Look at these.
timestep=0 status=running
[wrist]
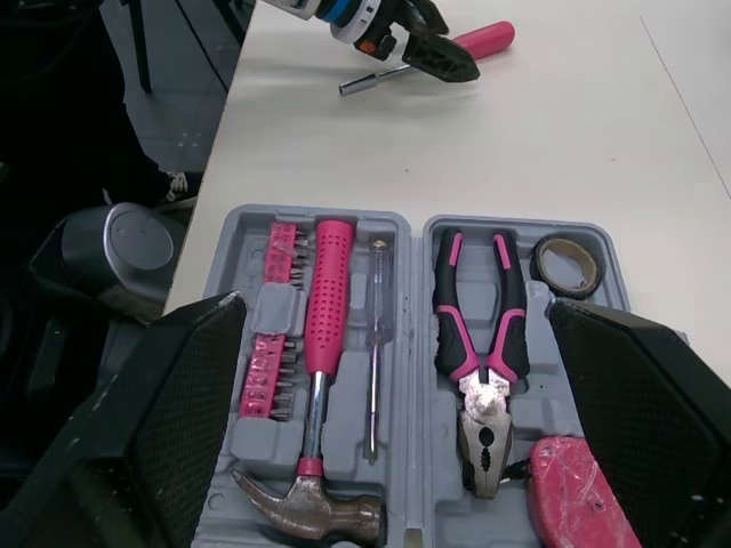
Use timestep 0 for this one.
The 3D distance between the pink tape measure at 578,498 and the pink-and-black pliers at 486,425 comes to 5 cm.
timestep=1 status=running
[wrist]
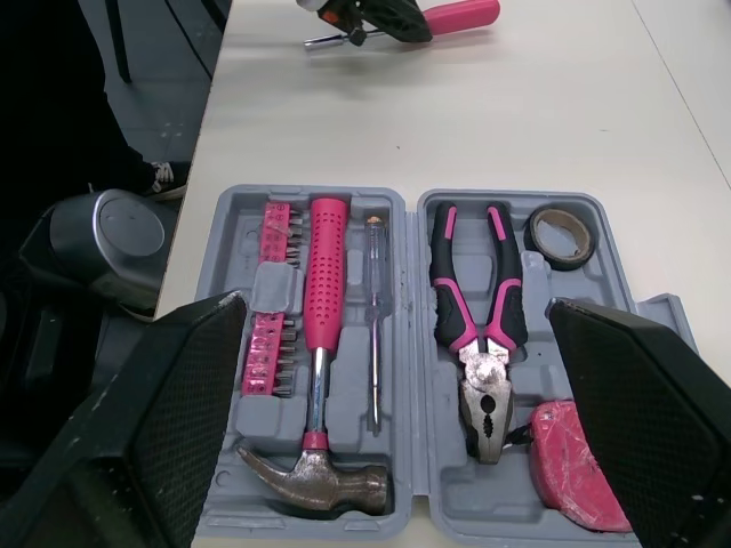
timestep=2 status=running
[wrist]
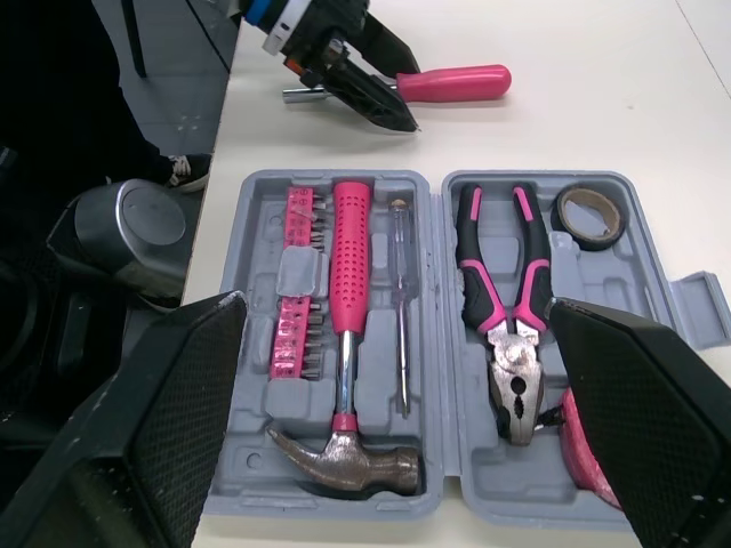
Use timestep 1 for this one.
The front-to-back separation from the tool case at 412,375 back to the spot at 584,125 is 12 cm.
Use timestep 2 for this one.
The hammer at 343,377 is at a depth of 22 cm.
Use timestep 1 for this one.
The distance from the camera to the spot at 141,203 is 38 cm.
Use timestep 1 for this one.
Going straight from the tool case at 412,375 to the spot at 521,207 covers 13 cm.
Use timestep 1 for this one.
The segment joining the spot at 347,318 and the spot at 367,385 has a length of 4 cm.
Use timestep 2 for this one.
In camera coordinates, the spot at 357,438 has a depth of 21 cm.
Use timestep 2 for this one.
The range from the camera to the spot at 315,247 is 26 cm.
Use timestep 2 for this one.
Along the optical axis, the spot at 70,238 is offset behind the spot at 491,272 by 10 cm.
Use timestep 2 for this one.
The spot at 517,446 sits 21 cm from the camera.
